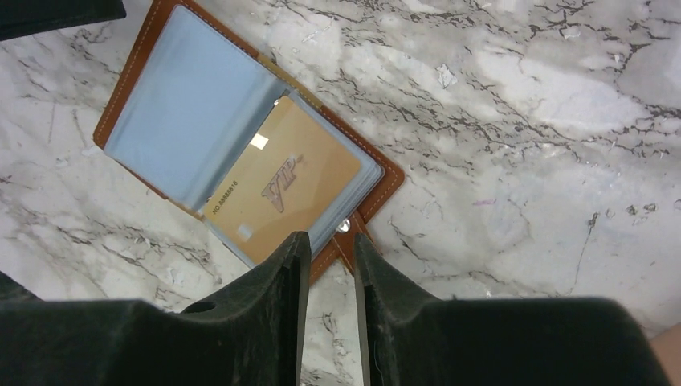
(1) What's the depth of the gold card in this frame?
Solution: Roughly 183 mm.
(2) Across, is the gold card bigger than 30 mm? Return a boolean.
Solution: True
(3) How far into the scene is the card holder, counting from the camera?
Solution: Its depth is about 197 mm.
